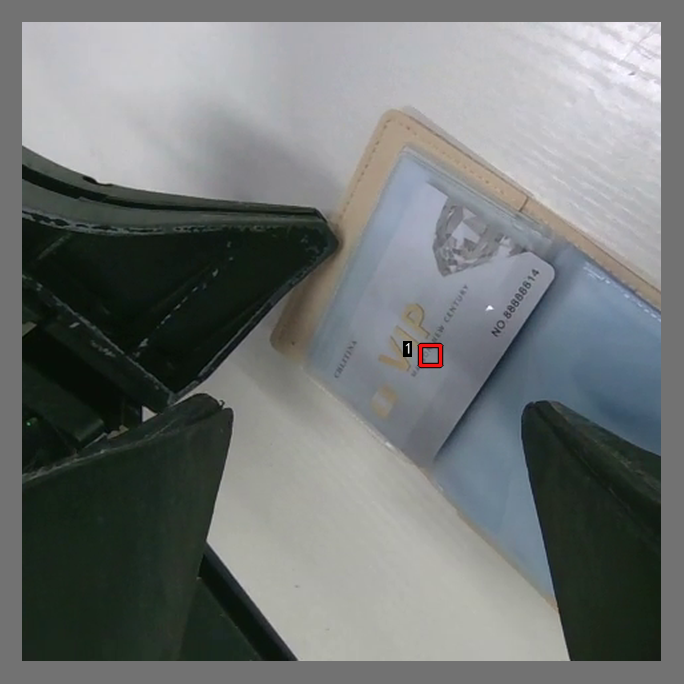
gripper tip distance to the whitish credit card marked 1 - 6.4cm.
